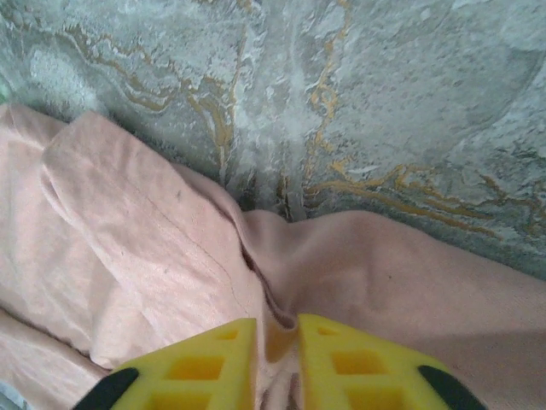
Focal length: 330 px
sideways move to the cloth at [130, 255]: Left: 6.9 centimetres.
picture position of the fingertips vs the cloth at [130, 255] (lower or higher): Lower.
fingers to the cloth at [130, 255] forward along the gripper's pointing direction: 6.3 centimetres.
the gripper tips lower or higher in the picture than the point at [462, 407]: Higher.
